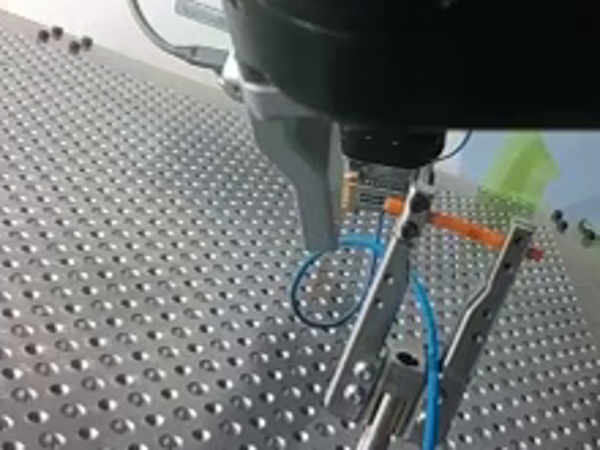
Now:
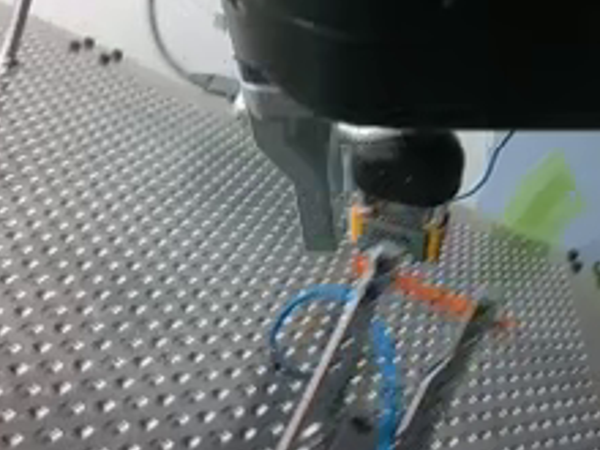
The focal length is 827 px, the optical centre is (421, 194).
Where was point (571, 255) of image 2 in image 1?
[556, 215]
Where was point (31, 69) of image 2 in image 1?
[3, 60]
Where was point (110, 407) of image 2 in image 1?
[129, 380]
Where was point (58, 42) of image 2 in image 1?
[27, 32]
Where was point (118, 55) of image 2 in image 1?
[88, 43]
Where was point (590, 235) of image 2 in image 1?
[572, 198]
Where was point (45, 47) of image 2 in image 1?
[13, 38]
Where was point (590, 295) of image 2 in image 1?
[578, 253]
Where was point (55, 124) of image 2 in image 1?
[35, 113]
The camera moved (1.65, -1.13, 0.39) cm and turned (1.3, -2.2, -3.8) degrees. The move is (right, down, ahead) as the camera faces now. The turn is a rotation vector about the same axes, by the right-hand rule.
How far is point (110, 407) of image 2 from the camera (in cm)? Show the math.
Match in image 1: (129, 380)
Lens distortion: small
Corrected for the turn = (129, 380) rotated by (-1.3, 2.2, 3.8) degrees = (151, 379)
Disparity in x = 151 − 110 = 41 px
Pixels from centre = 151 − 421 = -270 px
Depth = (focal length × move right − pixels from centre × move ahead) ÷ disparity = (827 × 1.65 − (-270) × 0.39) ÷ 41 = (1364.55 − (-105.3)) ÷ 41 = 1469.85 ÷ 41 = 35.8 cm
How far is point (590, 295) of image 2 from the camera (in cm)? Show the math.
Match in image 1: (578, 253)
Lens distortion: small
Corrected for the turn = (578, 253) rotated by (-1.3, 2.2, 3.8) degrees = (607, 284)
Disparity in x = 607 − 590 = 17 px
Pixels from centre = 607 − 421 = 186 px
Depth = (focal length × move right − pixels from centre × move ahead) ÷ disparity = (827 × 1.65 − 186 × 0.39) ÷ 17 = (1364.55 − 72.54) ÷ 17 = 1292.01 ÷ 17 = 76.0 cm
